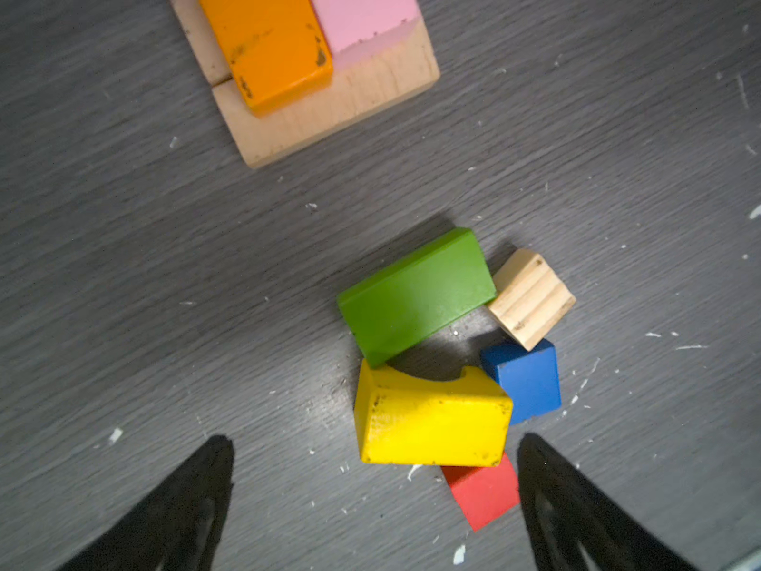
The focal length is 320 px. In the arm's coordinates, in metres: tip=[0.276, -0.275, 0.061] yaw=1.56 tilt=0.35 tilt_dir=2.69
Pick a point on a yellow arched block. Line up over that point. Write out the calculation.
Yellow arched block: at (422, 421)
Spot straight below the gripper: (352, 387)
Error right in the image: about 0.025 m
Error up in the image: about -0.008 m
Image right, in the arm's axes = (cos(yaw), sin(yaw)) = (cos(1.56), sin(1.56)) = (0.011, 1.000)
Image up, in the arm's axes = (-sin(yaw), cos(yaw)) = (-1.000, 0.011)
Move = error right * image right + error up * image up = 0.025 * (0.011, 1.000) + (-0.008) * (-1.000, 0.011) = (0.008, 0.025) m
New position = tip + move = (0.276, -0.275) + (0.008, 0.025) = (0.284, -0.250) m
Length of the move = sqrt(0.008^2 + 0.025^2) = 0.026 m
Lined up already (within 0.02 m)? 0.026 >= 0.02, so no
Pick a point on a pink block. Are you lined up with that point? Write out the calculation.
Pink block: at (365, 26)
Spot straight below the gripper: (352, 387)
Error right in the image: about 0.002 m
Error up in the image: about 0.117 m
Image right, in the arm's axes = (cos(yaw), sin(yaw)) = (cos(1.56), sin(1.56)) = (0.011, 1.000)
Image up, in the arm's axes = (-sin(yaw), cos(yaw)) = (-1.000, 0.011)
Move = error right * image right + error up * image up = 0.002 * (0.011, 1.000) + 0.117 * (-1.000, 0.011) = (-0.117, 0.003) m
New position = tip + move = (0.276, -0.275) + (-0.117, 0.003) = (0.159, -0.272) m
Length of the move = sqrt((-0.117)^2 + 0.003^2) = 0.117 m
Lined up (within 0.02 m)? 0.117 >= 0.02, so no
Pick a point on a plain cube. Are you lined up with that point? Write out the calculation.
Plain cube: at (485, 488)
Spot straight below the gripper: (352, 387)
Error right in the image: about 0.062 m
Error up in the image: about -0.052 m
Image right, in the arm's axes = (cos(yaw), sin(yaw)) = (cos(1.56), sin(1.56)) = (0.011, 1.000)
Image up, in the arm's axes = (-sin(yaw), cos(yaw)) = (-1.000, 0.011)
Move = error right * image right + error up * image up = 0.062 * (0.011, 1.000) + (-0.052) * (-1.000, 0.011) = (0.053, 0.061) m
New position = tip + move = (0.276, -0.275) + (0.053, 0.061) = (0.329, -0.214) m
Length of the move = sqrt(0.053^2 + 0.061^2) = 0.081 m
Lined up (within 0.02 m)? 0.081 >= 0.02, so no
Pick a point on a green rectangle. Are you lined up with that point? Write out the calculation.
Green rectangle: at (405, 302)
Spot straight below the gripper: (352, 387)
Error right in the image: about 0.021 m
Error up in the image: about 0.035 m
Image right, in the arm's axes = (cos(yaw), sin(yaw)) = (cos(1.56), sin(1.56)) = (0.011, 1.000)
Image up, in the arm's axes = (-sin(yaw), cos(yaw)) = (-1.000, 0.011)
Move = error right * image right + error up * image up = 0.021 * (0.011, 1.000) + 0.035 * (-1.000, 0.011) = (-0.035, 0.021) m
New position = tip + move = (0.276, -0.275) + (-0.035, 0.021) = (0.241, -0.254) m
Length of the move = sqrt((-0.035)^2 + 0.021^2) = 0.041 m
Lined up (within 0.02 m)? 0.041 >= 0.02, so no
